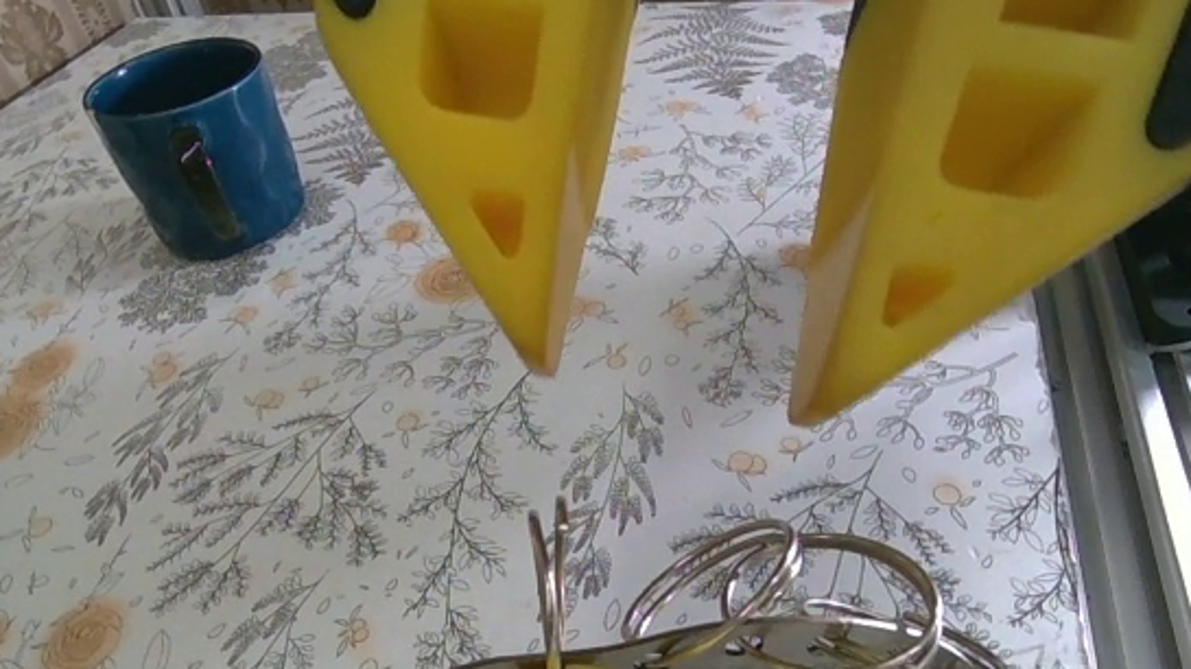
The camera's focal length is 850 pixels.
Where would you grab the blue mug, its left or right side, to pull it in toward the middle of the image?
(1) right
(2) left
1
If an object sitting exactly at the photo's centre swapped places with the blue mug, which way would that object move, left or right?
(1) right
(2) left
2
